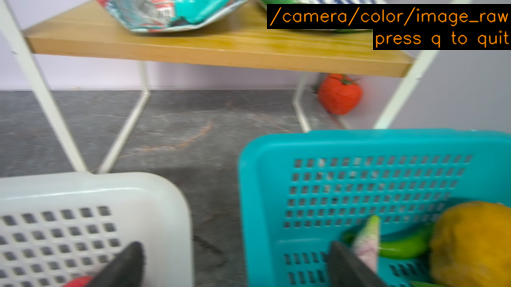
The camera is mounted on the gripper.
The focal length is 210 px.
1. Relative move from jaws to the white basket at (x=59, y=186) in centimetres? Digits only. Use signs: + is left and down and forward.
[10.5, -0.2, 4.1]
